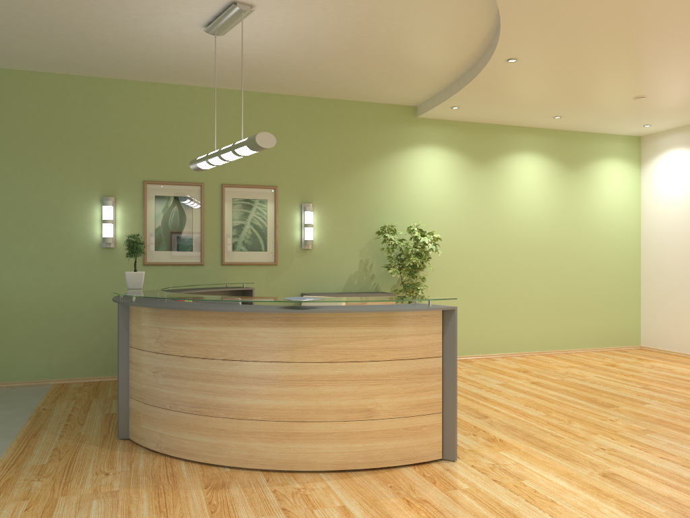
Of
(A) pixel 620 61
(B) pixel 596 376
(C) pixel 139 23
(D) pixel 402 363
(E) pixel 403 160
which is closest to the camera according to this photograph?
(D) pixel 402 363

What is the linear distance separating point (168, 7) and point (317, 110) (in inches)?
117

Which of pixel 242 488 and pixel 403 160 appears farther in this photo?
pixel 403 160

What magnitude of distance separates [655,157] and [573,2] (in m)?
5.56

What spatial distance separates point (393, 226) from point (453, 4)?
3.37 meters

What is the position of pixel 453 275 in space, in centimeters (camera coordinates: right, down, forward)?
(151, 23, 836)

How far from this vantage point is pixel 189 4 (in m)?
4.92

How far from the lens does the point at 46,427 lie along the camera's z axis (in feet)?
16.4

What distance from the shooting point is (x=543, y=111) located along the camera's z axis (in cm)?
785

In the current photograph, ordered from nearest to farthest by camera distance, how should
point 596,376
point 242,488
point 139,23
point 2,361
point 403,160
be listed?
1. point 242,488
2. point 139,23
3. point 2,361
4. point 596,376
5. point 403,160

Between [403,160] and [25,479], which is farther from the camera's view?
[403,160]

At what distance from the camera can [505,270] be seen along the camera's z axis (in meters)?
8.63

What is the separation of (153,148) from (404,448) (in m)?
4.80

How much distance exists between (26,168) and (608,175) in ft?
26.4

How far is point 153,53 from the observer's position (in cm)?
610

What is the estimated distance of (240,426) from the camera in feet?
13.1

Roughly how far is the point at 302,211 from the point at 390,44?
8.30 feet

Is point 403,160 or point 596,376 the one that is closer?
point 596,376

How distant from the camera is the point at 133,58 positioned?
6.24 meters

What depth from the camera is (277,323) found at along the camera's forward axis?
3.93m

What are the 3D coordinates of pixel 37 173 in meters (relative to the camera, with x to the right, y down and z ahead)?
(-3.44, -0.95, 6.68)

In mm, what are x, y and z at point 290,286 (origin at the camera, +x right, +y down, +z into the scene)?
(-691, 347, 7609)

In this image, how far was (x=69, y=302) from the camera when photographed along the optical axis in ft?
22.3
